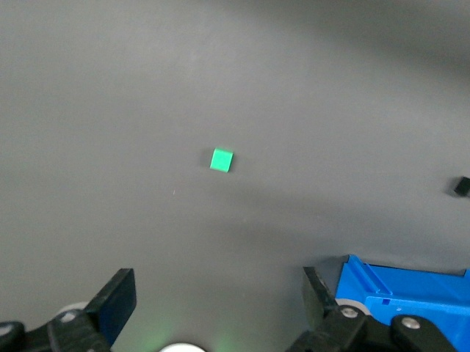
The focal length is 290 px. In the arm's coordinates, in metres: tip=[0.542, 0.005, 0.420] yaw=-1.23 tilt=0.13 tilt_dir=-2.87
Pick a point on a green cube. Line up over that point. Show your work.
Green cube: pixel (221, 160)
Spot straight below the gripper: (233, 164)
Gap right in the image: about -0.023 m
Gap up in the image: about 0.013 m
Image right, in the arm's axes = (cos(yaw), sin(yaw)) = (cos(-1.23), sin(-1.23)) = (0.334, -0.942)
Image up, in the arm's axes = (-sin(yaw), cos(yaw)) = (0.942, 0.334)
Move = gap right * image right + gap up * image up = -0.023 * (0.334, -0.942) + 0.013 * (0.942, 0.334) = (0.005, 0.026) m
New position = tip + move = (0.542, 0.005) + (0.005, 0.026) = (0.547, 0.031) m
Distance to move = sqrt(0.005^2 + 0.026^2) = 0.026 m
Lined up before the move (within 0.02 m)? 0.026 >= 0.02, so no
